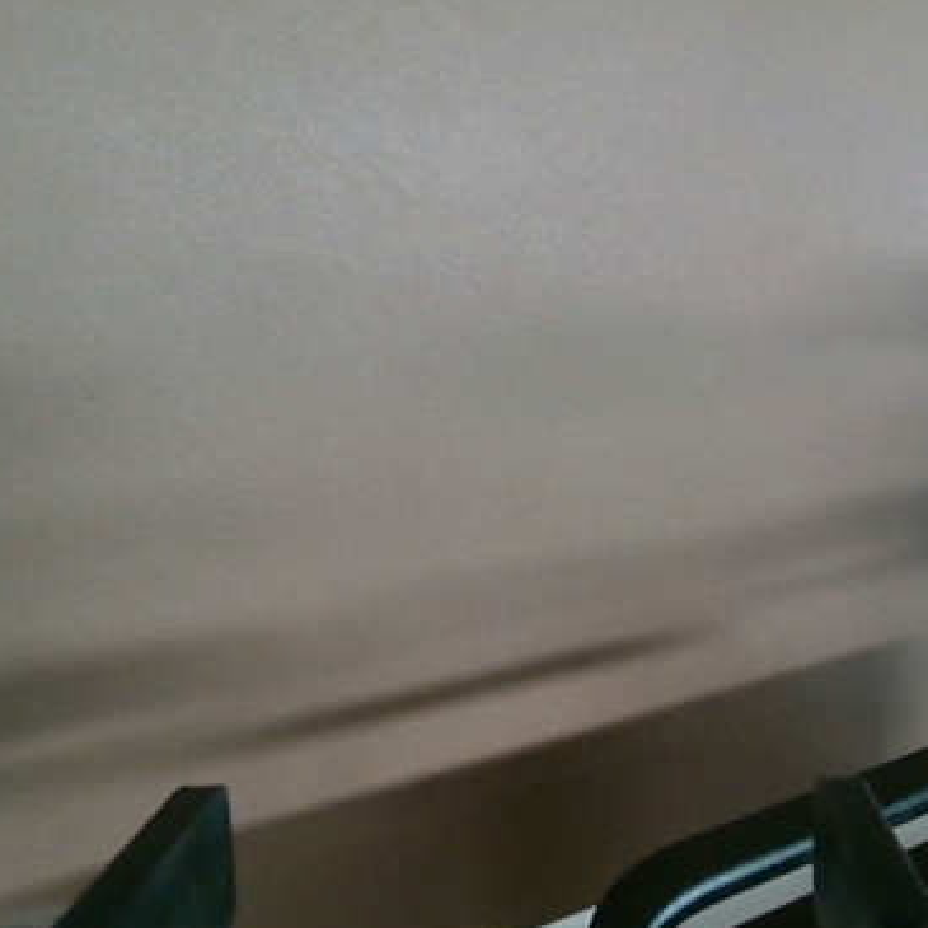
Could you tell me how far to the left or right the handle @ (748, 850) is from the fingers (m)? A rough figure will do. 0.04 meters to the right
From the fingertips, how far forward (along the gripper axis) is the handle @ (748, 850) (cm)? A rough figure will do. 3 centimeters
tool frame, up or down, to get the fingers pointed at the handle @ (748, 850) down
